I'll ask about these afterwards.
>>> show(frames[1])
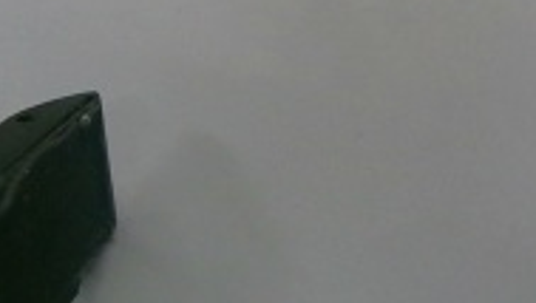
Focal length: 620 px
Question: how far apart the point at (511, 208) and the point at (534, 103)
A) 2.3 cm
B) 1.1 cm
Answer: A

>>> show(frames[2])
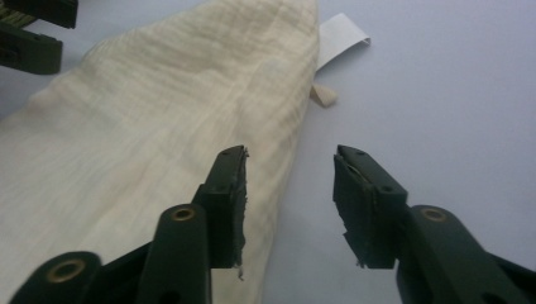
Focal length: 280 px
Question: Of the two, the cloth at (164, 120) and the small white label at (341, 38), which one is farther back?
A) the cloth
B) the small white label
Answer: B

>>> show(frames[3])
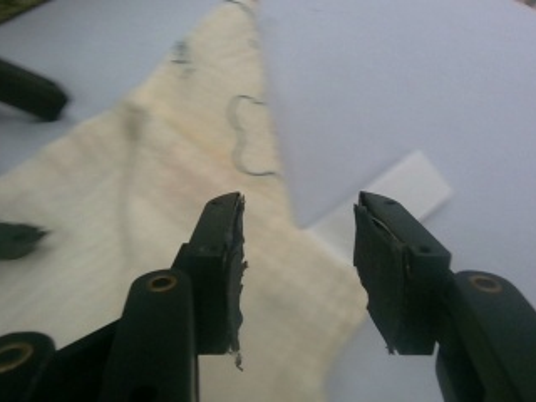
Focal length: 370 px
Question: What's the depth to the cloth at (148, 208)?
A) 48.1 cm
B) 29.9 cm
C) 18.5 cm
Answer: C

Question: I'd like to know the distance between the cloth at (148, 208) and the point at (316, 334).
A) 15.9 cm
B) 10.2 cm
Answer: B

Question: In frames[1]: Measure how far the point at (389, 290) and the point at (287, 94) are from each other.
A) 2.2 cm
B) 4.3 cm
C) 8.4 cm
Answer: B

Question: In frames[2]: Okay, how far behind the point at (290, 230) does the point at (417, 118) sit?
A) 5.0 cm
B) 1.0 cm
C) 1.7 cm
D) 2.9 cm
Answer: D

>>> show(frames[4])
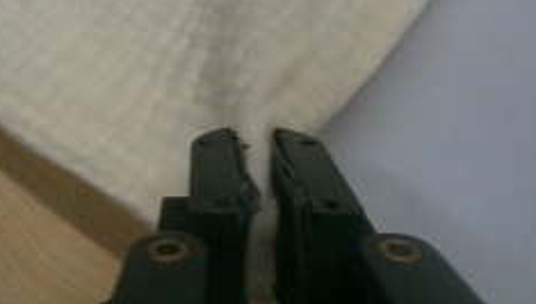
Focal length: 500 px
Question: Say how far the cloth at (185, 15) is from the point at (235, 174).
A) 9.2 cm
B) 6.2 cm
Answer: A

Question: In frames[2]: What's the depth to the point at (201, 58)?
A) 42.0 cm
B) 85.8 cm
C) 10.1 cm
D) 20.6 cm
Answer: D

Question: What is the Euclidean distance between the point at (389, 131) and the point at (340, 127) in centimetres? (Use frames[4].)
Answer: 1.6 cm

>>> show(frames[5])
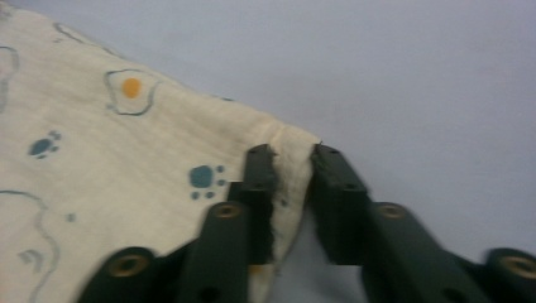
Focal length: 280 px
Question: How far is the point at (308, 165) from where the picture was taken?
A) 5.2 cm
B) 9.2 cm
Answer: B

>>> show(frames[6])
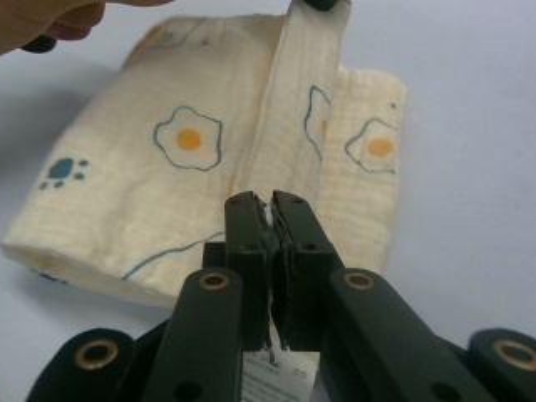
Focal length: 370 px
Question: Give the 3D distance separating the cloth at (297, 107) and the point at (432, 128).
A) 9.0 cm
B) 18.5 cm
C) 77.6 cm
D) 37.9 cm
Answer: A

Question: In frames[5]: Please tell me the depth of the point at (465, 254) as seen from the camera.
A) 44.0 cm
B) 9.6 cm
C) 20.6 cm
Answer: B

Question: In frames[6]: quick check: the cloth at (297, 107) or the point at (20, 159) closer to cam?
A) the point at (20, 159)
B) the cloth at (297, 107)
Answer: B

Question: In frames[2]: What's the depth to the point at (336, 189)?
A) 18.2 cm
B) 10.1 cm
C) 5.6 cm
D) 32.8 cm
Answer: B

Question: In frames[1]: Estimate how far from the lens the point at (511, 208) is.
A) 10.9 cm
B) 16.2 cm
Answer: A

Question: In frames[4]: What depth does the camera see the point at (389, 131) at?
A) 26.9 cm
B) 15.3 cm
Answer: B

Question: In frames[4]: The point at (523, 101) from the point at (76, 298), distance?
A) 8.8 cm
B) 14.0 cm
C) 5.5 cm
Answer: B

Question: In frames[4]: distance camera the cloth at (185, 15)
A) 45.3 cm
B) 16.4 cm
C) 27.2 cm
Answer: B

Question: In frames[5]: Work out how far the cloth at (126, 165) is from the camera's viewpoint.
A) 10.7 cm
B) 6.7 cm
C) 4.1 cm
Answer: A

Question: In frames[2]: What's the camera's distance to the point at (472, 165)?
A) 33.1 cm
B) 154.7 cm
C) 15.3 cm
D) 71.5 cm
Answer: C

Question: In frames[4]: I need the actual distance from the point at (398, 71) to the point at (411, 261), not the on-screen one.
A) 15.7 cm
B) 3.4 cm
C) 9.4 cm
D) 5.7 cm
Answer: C

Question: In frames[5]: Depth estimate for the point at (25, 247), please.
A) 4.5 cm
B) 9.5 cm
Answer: B

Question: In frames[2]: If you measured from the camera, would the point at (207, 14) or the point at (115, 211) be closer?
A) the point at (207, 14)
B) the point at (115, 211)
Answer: B

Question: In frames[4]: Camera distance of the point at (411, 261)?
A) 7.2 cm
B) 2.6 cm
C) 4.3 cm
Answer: A

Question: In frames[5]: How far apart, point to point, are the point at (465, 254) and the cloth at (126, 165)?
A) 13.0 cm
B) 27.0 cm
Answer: A

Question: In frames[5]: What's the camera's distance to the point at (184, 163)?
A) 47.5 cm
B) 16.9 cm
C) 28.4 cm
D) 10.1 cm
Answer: D

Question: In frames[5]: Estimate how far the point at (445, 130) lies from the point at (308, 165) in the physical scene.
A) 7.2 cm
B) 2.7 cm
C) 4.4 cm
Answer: A

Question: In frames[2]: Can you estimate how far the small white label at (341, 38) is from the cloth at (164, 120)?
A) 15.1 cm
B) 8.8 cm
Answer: A

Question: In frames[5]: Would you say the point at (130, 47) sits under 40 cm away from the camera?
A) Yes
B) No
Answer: A

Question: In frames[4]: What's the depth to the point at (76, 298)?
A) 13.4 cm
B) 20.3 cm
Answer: A

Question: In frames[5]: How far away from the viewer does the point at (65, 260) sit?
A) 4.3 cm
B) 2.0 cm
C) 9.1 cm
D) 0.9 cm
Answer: C

